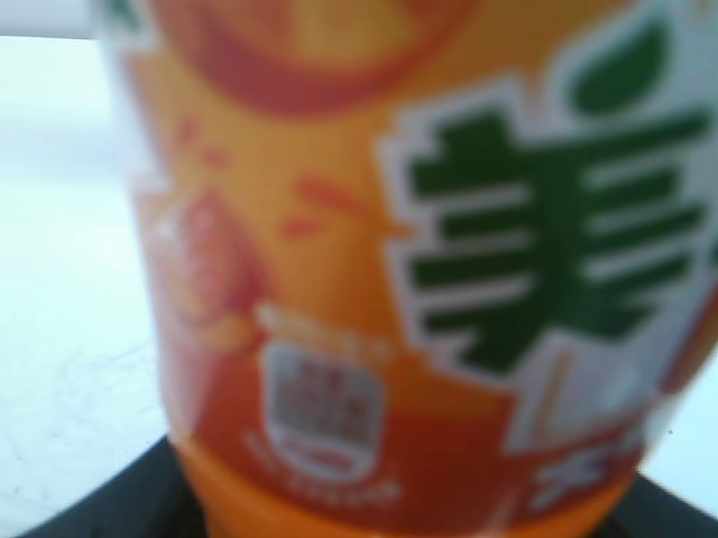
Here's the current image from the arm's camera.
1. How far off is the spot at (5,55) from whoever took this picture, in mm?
About 479 mm from the camera.
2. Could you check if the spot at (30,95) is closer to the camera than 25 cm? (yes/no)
No
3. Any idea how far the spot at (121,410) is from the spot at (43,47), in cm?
About 44.5 cm, straight-line.
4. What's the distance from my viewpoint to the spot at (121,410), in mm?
Roughly 188 mm.
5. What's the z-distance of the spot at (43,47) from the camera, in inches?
It's about 19.8 in away.
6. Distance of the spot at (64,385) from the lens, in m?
It's 0.197 m away.
